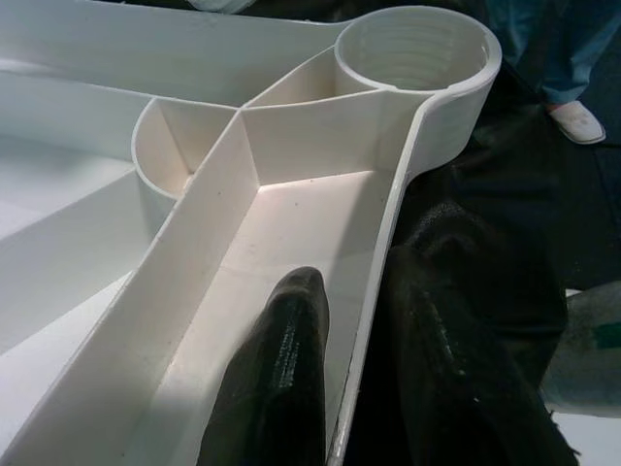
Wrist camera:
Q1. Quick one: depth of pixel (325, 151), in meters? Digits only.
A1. 0.150

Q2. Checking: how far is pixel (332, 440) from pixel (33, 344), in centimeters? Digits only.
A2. 11.5

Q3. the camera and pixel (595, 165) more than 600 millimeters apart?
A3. Yep

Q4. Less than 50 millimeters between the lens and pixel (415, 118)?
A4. Nope

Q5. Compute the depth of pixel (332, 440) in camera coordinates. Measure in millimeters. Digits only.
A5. 71

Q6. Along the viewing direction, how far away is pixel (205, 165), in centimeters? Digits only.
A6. 13.0

